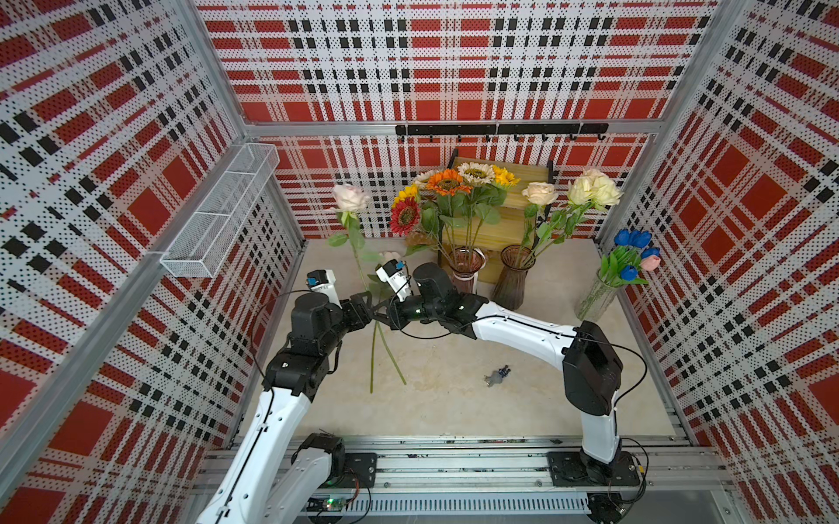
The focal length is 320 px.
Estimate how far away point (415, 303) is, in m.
0.69
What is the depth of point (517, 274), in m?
0.92
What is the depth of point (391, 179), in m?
1.09
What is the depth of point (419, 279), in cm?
63.1
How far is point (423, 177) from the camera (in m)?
0.84
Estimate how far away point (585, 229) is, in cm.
125.0
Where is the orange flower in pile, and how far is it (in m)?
(446, 184), 0.752 m
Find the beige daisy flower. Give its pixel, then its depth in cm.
(480, 176), 74.9 cm
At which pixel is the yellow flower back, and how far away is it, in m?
(411, 190), 0.754 m
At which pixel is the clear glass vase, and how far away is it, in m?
(603, 295), 0.897 m
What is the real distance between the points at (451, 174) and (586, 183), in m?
0.31
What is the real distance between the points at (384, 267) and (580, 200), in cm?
46.3
